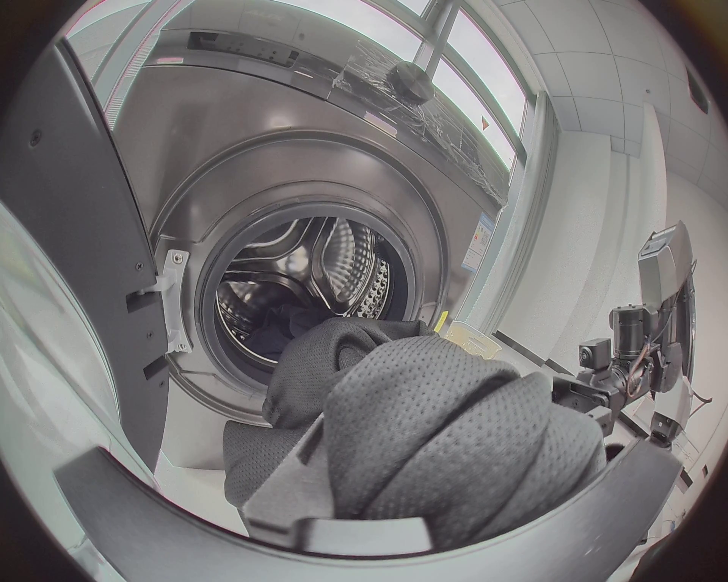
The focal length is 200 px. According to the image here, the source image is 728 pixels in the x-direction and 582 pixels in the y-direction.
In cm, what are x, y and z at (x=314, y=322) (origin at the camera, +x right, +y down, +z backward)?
(-11.6, 7.7, -45.3)

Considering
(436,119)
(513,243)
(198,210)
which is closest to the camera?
(198,210)

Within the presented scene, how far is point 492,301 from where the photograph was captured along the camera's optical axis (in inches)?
64.52

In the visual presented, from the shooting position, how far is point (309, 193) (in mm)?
191

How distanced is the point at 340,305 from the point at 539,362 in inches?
92.18

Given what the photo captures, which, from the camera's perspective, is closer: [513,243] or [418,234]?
[418,234]

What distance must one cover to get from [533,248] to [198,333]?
2.630 meters

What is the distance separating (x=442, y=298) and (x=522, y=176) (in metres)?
2.081

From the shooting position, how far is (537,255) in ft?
5.581

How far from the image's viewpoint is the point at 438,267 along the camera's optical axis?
12.55 inches

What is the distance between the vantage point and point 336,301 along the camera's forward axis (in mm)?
612

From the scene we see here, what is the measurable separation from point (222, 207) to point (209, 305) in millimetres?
107

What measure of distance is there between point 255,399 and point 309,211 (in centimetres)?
29.6

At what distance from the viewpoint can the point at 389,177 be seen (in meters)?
0.220

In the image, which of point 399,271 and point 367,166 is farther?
point 399,271

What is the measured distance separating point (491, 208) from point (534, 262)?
2161 mm

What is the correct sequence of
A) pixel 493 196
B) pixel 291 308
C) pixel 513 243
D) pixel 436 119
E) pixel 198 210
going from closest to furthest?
pixel 198 210 < pixel 436 119 < pixel 493 196 < pixel 291 308 < pixel 513 243

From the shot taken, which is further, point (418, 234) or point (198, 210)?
point (418, 234)

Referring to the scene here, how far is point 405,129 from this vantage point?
18.9 centimetres

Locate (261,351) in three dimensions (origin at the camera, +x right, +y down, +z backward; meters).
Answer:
(-0.222, 0.135, -0.391)

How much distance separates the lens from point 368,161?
0.658 ft

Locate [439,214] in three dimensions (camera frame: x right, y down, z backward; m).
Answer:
(0.111, -0.110, -0.267)

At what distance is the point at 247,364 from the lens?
28.2 centimetres
